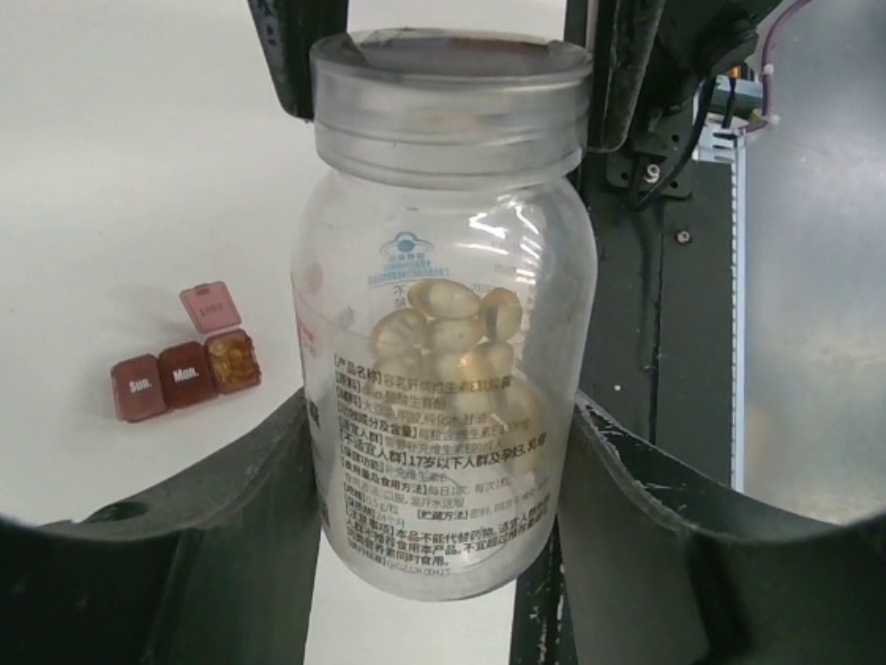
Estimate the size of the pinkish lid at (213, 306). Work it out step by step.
True size ≈ 2.8 cm
Opposite edges: (190, 317), (230, 299)
Size in pixels = √((230 − 190)² + (317 − 299)²) = 44 px
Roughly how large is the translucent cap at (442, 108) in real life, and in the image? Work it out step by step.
True size ≈ 3.9 cm
Opposite edges: (315, 108), (586, 108)
Size in pixels = 586 − 315 = 271 px
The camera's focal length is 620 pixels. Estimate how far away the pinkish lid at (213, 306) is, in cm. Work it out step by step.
Depth = focal length × true size ÷ size in pixels = 620 × 2.8 ÷ 44 = 39.5 cm
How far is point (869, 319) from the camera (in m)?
0.48
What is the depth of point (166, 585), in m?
0.06
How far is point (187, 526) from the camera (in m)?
0.07
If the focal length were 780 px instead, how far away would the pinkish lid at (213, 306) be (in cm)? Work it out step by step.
Depth = focal length × true size ÷ size in pixels = 780 × 2.8 ÷ 44 = 49.6 cm
